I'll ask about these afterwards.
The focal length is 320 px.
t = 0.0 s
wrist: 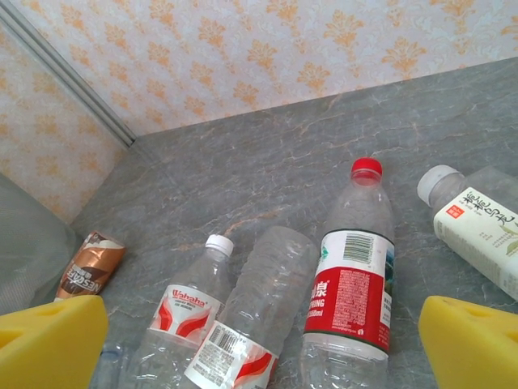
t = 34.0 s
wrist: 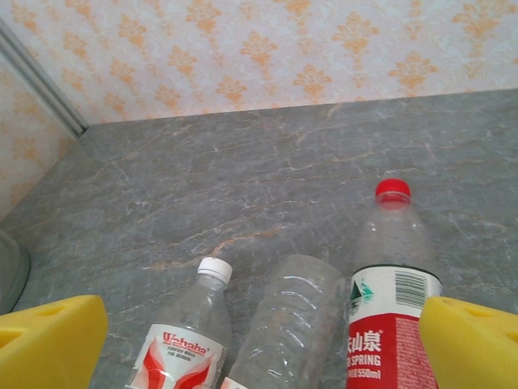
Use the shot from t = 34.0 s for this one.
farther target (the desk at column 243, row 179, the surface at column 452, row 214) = desk at column 243, row 179
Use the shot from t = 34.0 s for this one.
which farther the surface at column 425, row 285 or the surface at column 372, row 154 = surface at column 372, row 154
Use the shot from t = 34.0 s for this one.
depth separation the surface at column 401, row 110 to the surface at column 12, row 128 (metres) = 0.197
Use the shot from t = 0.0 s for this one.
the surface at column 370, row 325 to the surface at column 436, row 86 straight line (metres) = 0.356
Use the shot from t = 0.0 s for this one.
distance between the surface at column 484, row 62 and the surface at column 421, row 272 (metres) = 0.321
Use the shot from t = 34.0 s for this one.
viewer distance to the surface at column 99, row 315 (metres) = 0.090
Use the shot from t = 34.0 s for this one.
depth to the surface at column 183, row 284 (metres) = 0.352
